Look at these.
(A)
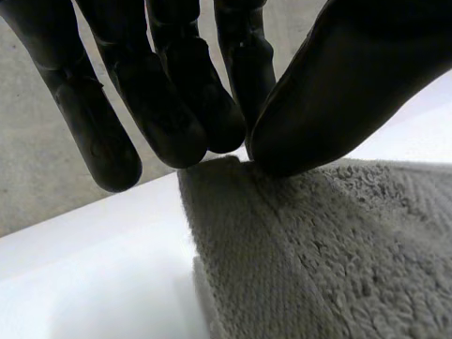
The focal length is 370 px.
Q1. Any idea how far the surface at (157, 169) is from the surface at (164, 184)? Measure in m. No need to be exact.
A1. 0.04 m

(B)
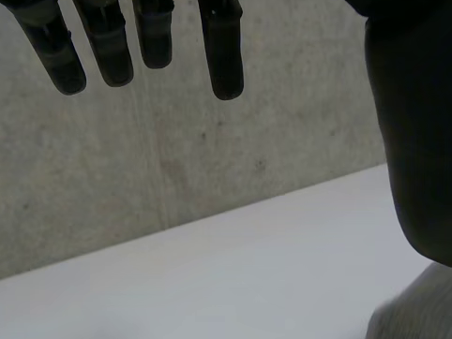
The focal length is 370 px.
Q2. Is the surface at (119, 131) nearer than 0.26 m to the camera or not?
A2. No

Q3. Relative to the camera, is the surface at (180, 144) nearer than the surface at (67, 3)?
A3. No

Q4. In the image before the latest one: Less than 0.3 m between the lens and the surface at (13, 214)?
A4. No

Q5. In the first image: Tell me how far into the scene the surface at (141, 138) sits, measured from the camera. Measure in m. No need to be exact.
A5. 0.53 m

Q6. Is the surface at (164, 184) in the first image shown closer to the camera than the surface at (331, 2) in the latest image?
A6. Yes

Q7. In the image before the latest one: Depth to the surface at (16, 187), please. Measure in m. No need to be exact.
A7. 0.48 m

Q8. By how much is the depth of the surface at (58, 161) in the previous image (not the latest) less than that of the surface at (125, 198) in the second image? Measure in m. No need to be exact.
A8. 0.13 m

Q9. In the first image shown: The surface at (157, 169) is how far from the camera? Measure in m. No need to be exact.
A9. 0.55 m

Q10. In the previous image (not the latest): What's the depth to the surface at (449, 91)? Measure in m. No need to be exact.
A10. 0.61 m

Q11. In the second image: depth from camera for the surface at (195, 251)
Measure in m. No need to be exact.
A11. 0.57 m

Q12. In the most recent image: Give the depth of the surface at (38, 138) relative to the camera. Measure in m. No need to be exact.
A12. 0.55 m

